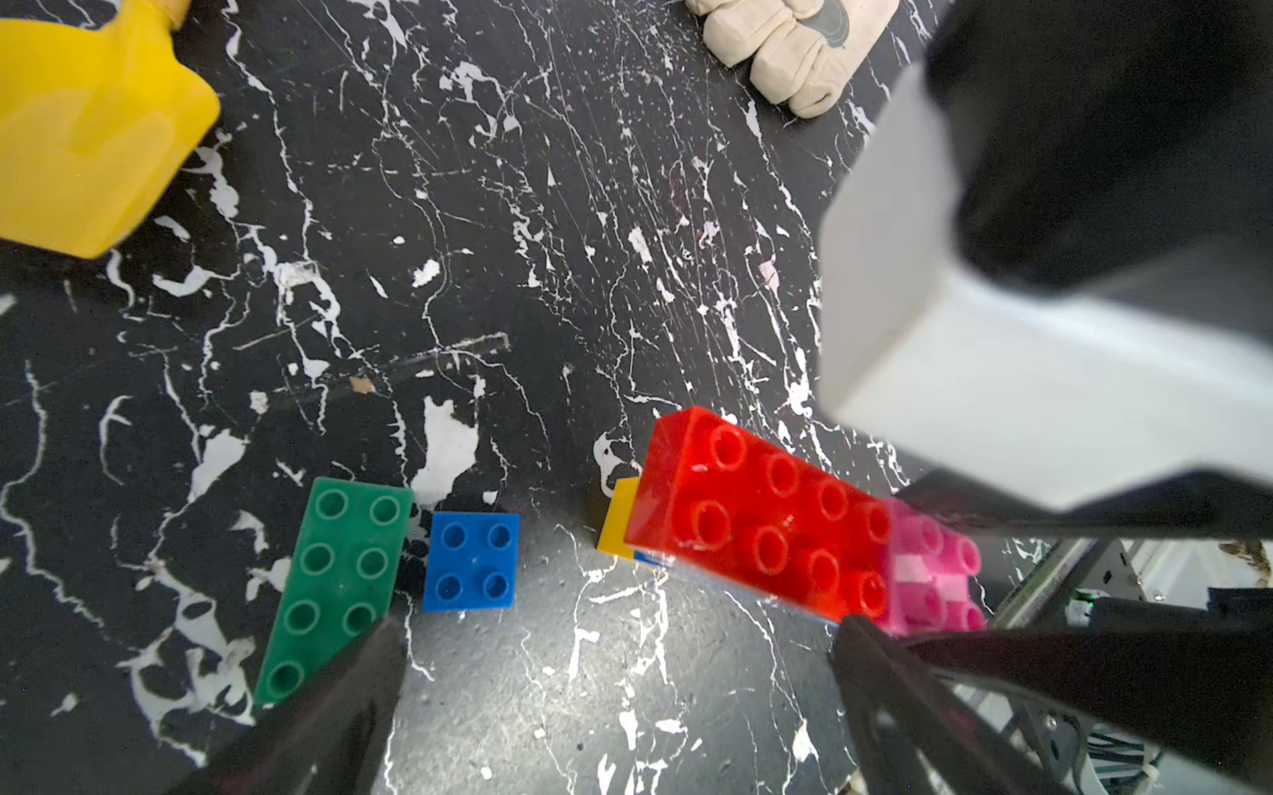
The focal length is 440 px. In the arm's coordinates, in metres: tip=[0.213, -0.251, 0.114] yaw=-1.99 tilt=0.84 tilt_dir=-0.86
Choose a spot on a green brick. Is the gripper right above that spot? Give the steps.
Green brick: pixel (338, 591)
Spot straight below the gripper: (517, 583)
Error right in the image: about -0.063 m
Error up in the image: about 0.003 m
Image right, in the arm's axes = (cos(yaw), sin(yaw)) = (cos(-1.99), sin(-1.99)) = (-0.407, -0.913)
Image up, in the arm's axes = (-sin(yaw), cos(yaw)) = (0.913, -0.407)
Move = error right * image right + error up * image up = -0.063 * (-0.407, -0.913) + 0.003 * (0.913, -0.407) = (0.028, 0.056) m
Target = tip + move = (0.213, -0.251) + (0.028, 0.056) = (0.241, -0.195) m
Length of the move = sqrt(0.028^2 + 0.056^2) = 0.063 m
Lined up (within 0.02 m)? 0.063 >= 0.02, so no
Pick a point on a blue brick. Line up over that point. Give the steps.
Blue brick: pixel (471, 575)
Spot straight below the gripper: (517, 583)
Error right in the image: about -0.022 m
Error up in the image: about 0.005 m
Image right, in the arm's axes = (cos(yaw), sin(yaw)) = (cos(-1.99), sin(-1.99)) = (-0.407, -0.913)
Image up, in the arm's axes = (-sin(yaw), cos(yaw)) = (0.913, -0.407)
Move = error right * image right + error up * image up = -0.022 * (-0.407, -0.913) + 0.005 * (0.913, -0.407) = (0.014, 0.018) m
Target = tip + move = (0.213, -0.251) + (0.014, 0.018) = (0.227, -0.233) m
Length of the move = sqrt(0.014^2 + 0.018^2) = 0.023 m
Lined up before moving (within 0.02 m)? 0.023 >= 0.02, so no
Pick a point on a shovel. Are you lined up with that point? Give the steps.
Shovel: pixel (108, 111)
Spot straight below the gripper: (517, 583)
Error right in the image: about -0.157 m
Error up in the image: about 0.155 m
Image right, in the arm's axes = (cos(yaw), sin(yaw)) = (cos(-1.99), sin(-1.99)) = (-0.407, -0.913)
Image up, in the arm's axes = (-sin(yaw), cos(yaw)) = (0.913, -0.407)
Move = error right * image right + error up * image up = -0.157 * (-0.407, -0.913) + 0.155 * (0.913, -0.407) = (0.205, 0.080) m
Target = tip + move = (0.213, -0.251) + (0.205, 0.080) = (0.418, -0.171) m
Length of the move = sqrt(0.205^2 + 0.080^2) = 0.220 m
Lined up (within 0.02 m)? 0.220 >= 0.02, so no
